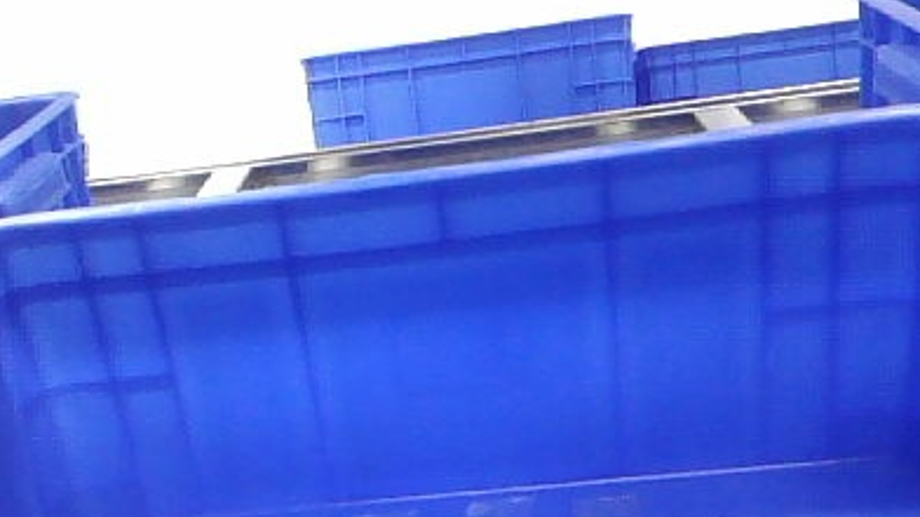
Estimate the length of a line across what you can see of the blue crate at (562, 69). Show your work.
Real span ≈ 42.6 cm
Edges: (311, 104), (632, 59)
Apparent span = √((632 − 311)² + (104 − 59)²) = 324 px
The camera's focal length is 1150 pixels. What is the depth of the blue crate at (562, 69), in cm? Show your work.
Distance = focal length × real span ÷ apparent span = 1150 × 42.6 ÷ 324 = 151.2 cm
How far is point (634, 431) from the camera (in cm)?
53.4
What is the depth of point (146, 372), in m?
0.539
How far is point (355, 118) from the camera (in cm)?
156.0
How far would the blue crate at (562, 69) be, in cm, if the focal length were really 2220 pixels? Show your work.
Distance = focal length × real span ÷ apparent span = 2220 × 42.6 ÷ 324 = 291.9 cm
